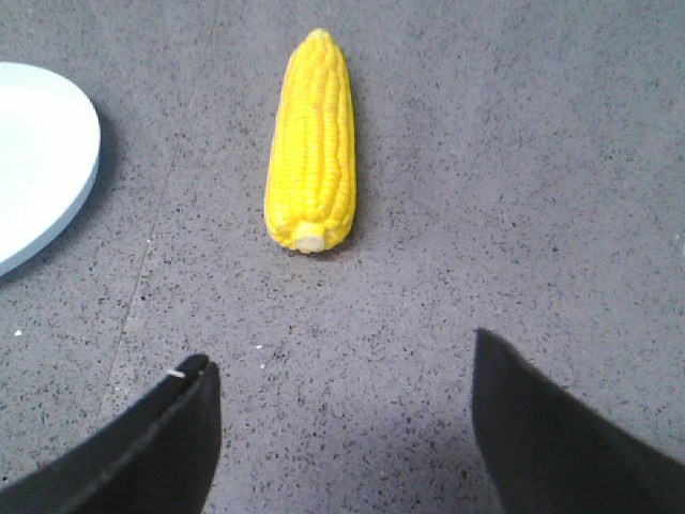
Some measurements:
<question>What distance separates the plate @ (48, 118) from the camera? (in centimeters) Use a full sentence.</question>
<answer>The depth of the plate @ (48, 118) is 36.1cm.</answer>
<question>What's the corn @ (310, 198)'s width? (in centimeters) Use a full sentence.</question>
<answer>The true width of the corn @ (310, 198) is 4.7cm.</answer>
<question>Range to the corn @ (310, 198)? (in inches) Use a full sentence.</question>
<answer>The depth of the corn @ (310, 198) is 10.8in.</answer>
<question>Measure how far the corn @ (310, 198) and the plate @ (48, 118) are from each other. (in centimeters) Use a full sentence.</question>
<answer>The real-world distance between the corn @ (310, 198) and the plate @ (48, 118) is approximately 21.1cm.</answer>
